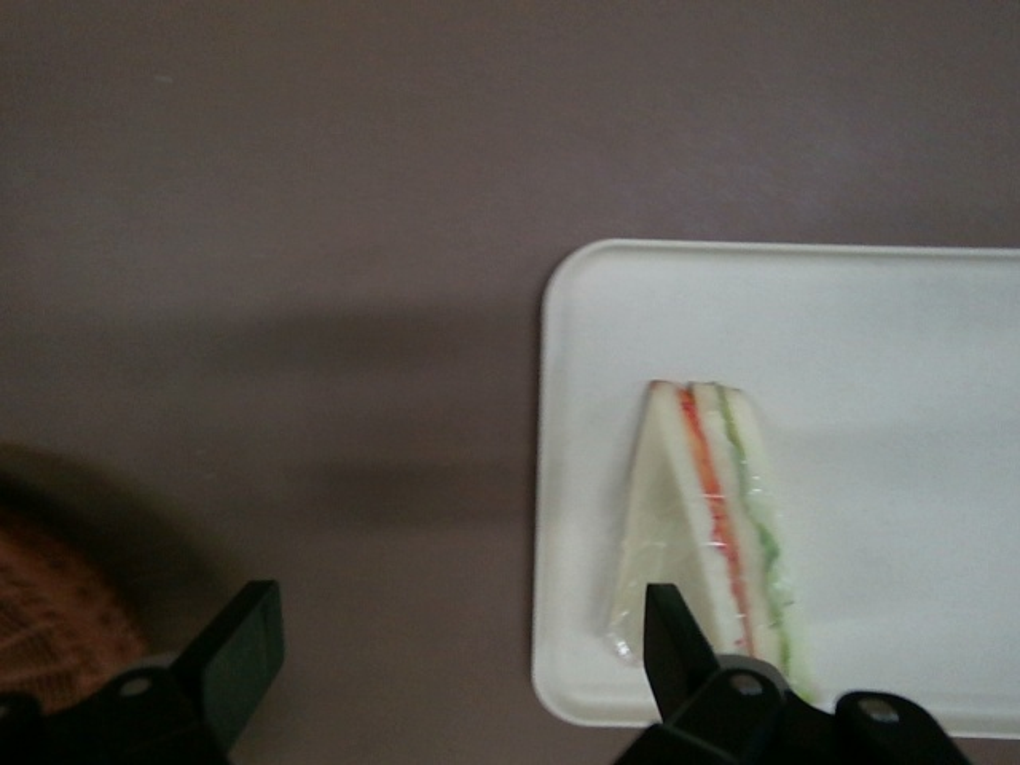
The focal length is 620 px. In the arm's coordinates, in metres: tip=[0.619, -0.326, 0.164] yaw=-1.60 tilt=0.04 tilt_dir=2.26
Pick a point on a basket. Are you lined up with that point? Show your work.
Basket: pixel (45, 627)
Going straight down, the gripper lands at: (497, 433)
Offset right in the picture ≈ -0.206 m
Offset up in the picture ≈ -0.076 m
Picture right, in the arm's axes = (cos(yaw), sin(yaw)) = (cos(-1.60), sin(-1.60)) = (-0.029, -1.000)
Picture up, in the arm's axes = (-sin(yaw), cos(yaw)) = (1.000, -0.029)
Move = offset right × picture right + offset up × picture up = -0.206 × (-0.029, -1.000) + (-0.076) × (1.000, -0.029) = (-0.070, 0.208) m
Goal = tip + move = (0.619, -0.326) + (-0.070, 0.208) = (0.549, -0.118) m
Length of the move = √((-0.070)² + 0.208²) = 0.219 m
Lined up (within 0.02 m)? 0.219 ≥ 0.02, so no
